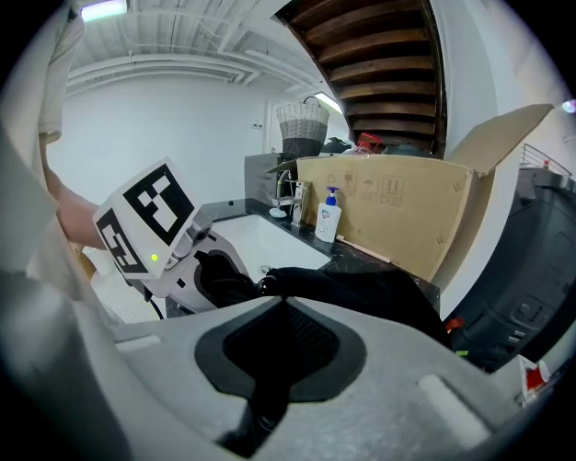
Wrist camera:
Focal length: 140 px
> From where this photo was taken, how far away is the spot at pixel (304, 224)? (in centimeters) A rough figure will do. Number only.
55
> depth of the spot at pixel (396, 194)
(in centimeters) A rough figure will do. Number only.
28
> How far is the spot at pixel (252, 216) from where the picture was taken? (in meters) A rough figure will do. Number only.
0.65
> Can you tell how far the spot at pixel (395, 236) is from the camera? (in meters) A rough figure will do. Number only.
0.32
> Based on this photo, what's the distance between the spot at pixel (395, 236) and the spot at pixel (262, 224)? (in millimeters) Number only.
499
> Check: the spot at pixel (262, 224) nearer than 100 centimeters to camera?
Yes
